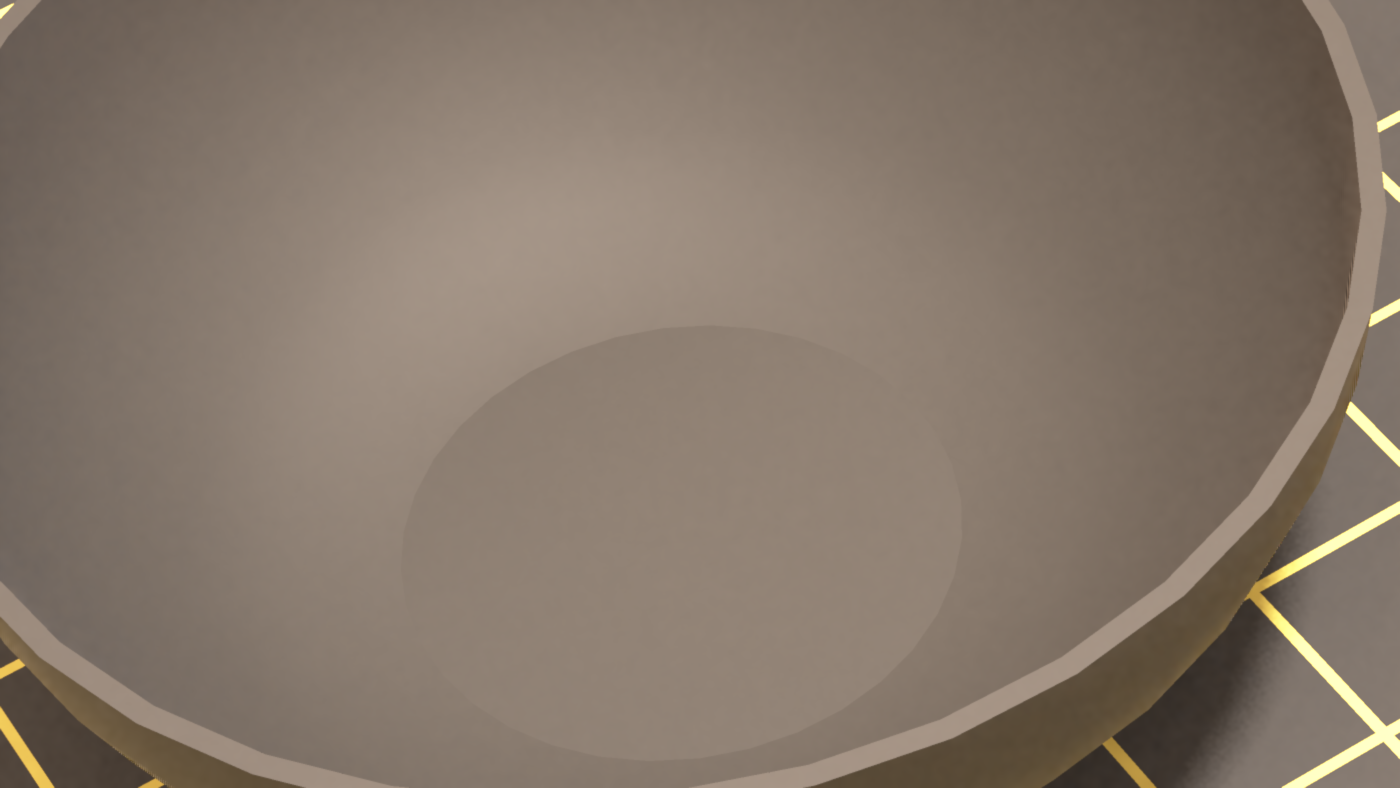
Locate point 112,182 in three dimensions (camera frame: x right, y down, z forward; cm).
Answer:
(-7.9, -2.8, 64.8)

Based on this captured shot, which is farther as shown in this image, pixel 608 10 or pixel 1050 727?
pixel 608 10

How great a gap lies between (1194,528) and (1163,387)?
0.095 ft

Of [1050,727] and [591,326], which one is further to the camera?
[591,326]

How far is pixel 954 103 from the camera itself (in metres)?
0.664

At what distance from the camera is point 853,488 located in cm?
64.5

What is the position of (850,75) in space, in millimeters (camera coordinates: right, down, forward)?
(21, -44, 670)

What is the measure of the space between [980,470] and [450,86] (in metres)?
0.095

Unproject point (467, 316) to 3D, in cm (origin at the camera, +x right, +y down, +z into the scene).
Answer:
(-3.2, -1.1, 66.9)

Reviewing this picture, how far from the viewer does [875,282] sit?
0.665 metres

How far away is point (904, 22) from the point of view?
667 mm

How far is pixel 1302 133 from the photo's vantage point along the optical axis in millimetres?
614

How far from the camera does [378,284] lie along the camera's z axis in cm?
66.8

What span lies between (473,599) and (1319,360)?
4.70 inches

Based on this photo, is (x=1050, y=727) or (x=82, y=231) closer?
(x=1050, y=727)

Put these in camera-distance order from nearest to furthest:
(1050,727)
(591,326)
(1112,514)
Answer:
1. (1050,727)
2. (1112,514)
3. (591,326)

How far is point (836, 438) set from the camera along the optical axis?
0.651m

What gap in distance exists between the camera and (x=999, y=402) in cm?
64.9

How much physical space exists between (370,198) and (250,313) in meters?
0.025

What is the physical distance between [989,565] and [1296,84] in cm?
7.5

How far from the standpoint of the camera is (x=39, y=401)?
2.060 ft

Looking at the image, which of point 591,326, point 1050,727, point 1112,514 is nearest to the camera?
point 1050,727

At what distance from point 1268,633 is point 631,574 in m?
0.084
